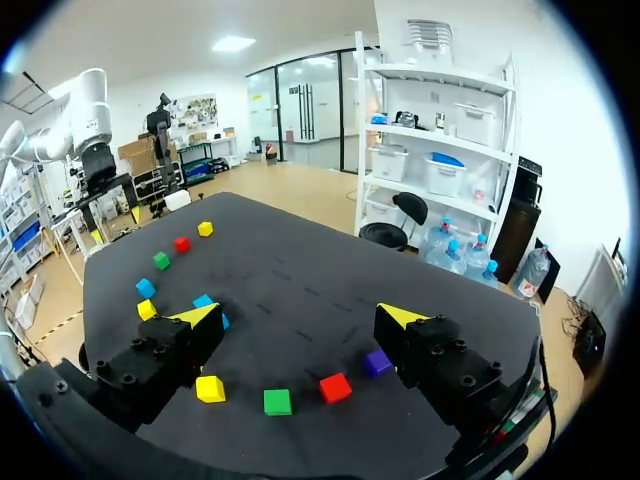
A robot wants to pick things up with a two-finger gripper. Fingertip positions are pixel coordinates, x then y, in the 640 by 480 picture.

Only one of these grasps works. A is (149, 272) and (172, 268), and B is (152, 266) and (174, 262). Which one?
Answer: B

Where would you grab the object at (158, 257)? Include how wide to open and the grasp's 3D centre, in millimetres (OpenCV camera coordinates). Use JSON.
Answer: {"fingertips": [[152, 270], [173, 257]], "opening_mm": 69, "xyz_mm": [-355, 80, 441]}

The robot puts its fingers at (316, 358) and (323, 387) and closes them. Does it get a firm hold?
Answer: No

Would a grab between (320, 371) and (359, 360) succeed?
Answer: No

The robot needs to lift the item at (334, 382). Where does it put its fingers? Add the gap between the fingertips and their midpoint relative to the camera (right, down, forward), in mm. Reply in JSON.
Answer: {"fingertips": [[314, 399], [353, 384]], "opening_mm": 54, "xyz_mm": [37, 203, 210]}

